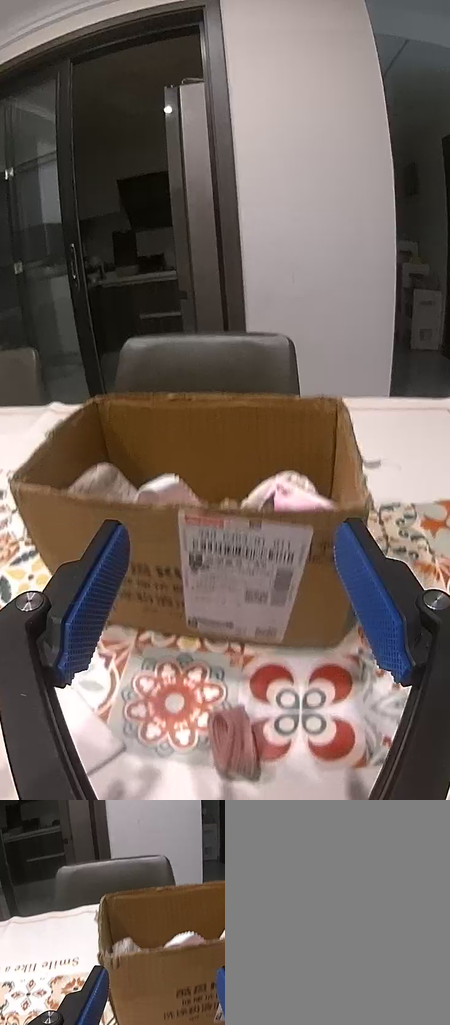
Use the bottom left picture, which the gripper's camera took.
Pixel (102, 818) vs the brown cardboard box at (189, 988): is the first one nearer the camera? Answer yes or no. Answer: no
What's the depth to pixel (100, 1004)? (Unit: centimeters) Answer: Roughly 10.7 cm.
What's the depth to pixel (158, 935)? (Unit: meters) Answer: 0.366 m.
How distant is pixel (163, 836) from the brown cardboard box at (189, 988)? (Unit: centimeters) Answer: About 132.4 cm apart.
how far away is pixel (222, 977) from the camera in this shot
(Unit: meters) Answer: 0.100 m from the camera.
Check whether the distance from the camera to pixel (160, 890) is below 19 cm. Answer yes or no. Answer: no
